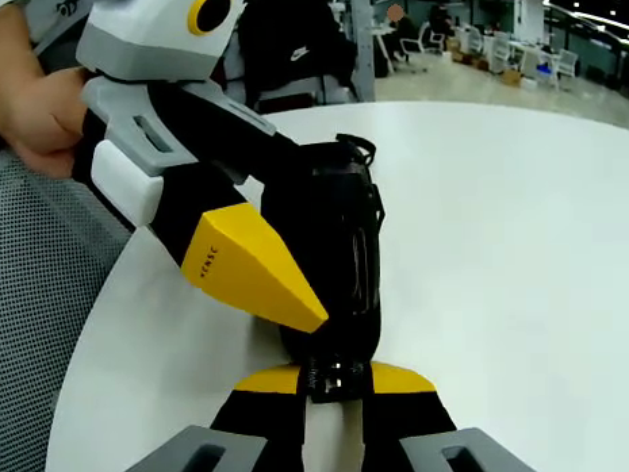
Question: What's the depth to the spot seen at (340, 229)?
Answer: approximately 9.9 centimetres

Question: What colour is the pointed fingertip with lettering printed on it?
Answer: The pointed fingertip with lettering is yellow.

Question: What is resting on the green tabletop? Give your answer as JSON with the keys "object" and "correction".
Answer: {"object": "a black item with a zip and a small loop at one end", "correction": "the tabletop is white, not green"}

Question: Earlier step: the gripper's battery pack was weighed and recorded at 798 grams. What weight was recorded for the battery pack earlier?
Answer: The battery pack was recorded at 798 grams.

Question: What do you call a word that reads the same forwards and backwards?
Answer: A palindrome

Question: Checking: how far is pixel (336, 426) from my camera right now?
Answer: approximately 10.7 centimetres

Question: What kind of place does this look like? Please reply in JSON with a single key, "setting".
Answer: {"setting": "an open office with desks and chairs in the background"}

